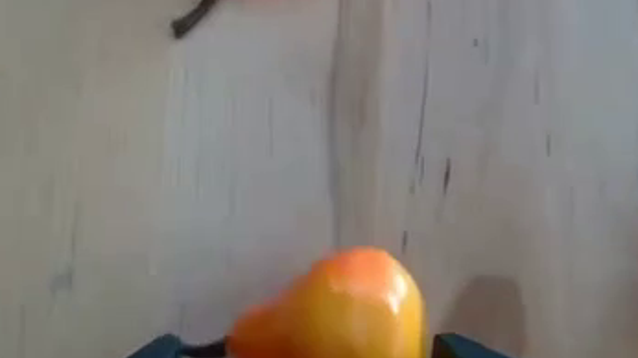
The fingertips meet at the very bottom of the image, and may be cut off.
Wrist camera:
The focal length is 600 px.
- The orange-red fruit at (329,344): nearer than 4 cm to the end effector's fingertips? Write 1 for yes and 0 for no.
- 1
